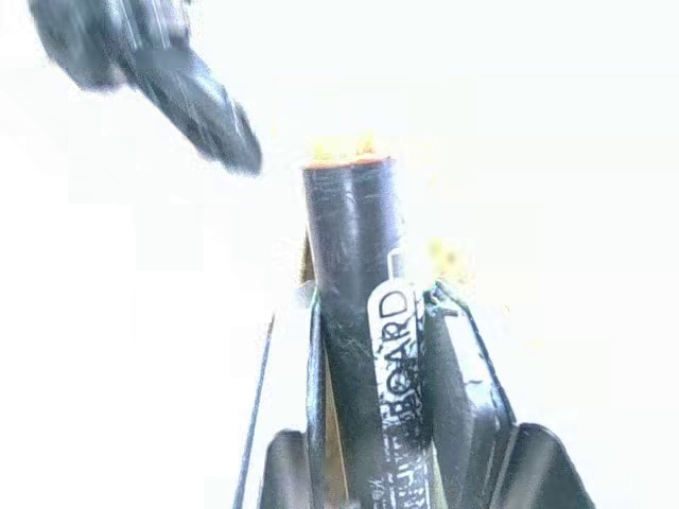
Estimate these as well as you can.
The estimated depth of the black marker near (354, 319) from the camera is 0.077 meters.
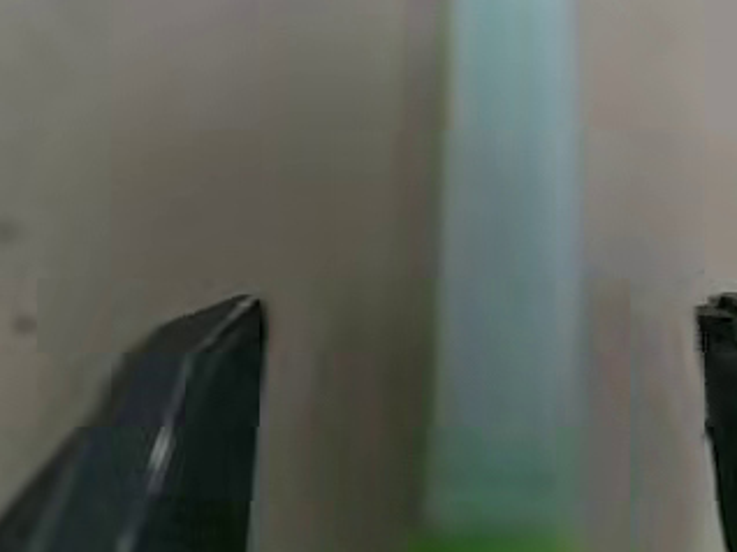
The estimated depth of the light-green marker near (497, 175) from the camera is 0.112 meters.
